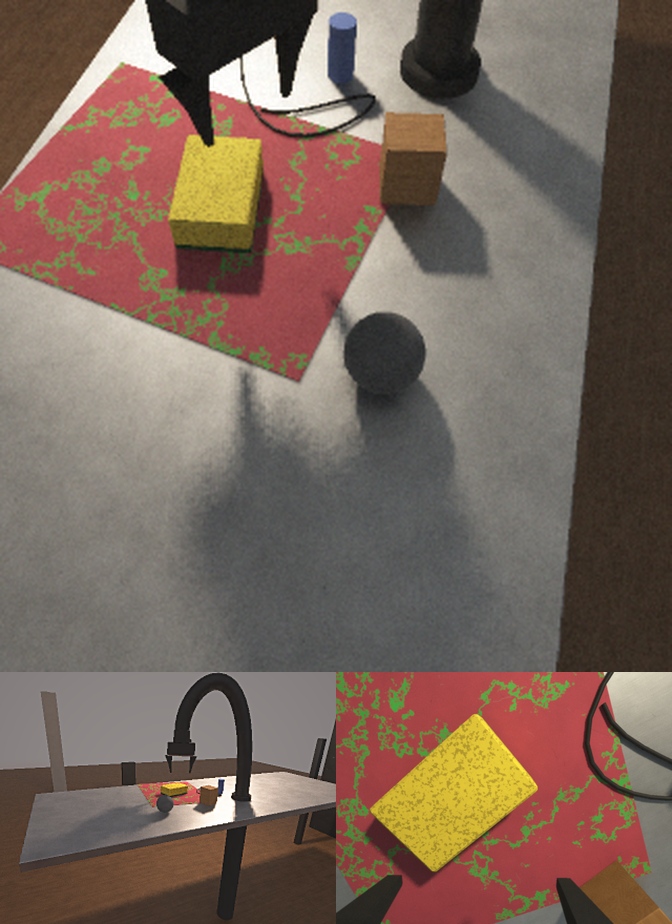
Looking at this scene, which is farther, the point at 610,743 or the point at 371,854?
the point at 371,854

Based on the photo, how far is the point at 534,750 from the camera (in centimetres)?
22.1

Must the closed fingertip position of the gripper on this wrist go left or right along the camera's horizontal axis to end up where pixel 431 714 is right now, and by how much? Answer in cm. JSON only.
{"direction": "left", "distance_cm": 4.8}

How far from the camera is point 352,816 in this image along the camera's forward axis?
23.5 centimetres

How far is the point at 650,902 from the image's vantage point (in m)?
0.191

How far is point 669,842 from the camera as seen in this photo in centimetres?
24.8

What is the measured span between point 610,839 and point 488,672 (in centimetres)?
18.8

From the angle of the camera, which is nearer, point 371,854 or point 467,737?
point 467,737

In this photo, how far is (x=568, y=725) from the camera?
0.708 ft

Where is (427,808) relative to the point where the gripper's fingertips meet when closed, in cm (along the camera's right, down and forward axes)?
(-4.6, -3.5, 6.0)

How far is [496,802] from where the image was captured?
191mm

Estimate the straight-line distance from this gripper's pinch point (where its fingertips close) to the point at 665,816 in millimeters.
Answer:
202

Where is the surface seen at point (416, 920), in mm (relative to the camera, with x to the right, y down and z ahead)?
(-92, 129, 266)

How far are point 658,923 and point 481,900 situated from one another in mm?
157

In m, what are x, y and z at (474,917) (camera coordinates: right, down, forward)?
(-0.031, 0.126, 0.266)

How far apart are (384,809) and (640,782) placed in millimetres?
222

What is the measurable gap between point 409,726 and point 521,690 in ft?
0.326

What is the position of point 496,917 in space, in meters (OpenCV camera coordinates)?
(-0.008, 0.127, 0.267)

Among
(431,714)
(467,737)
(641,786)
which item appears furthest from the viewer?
(641,786)

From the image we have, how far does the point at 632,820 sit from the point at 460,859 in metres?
0.170

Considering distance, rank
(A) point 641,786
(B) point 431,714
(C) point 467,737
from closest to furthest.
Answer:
(C) point 467,737
(B) point 431,714
(A) point 641,786

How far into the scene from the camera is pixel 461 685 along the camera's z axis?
0.677 ft

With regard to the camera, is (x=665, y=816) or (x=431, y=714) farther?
(x=665, y=816)

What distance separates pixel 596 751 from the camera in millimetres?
222

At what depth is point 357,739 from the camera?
0.216 meters

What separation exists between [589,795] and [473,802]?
0.111m
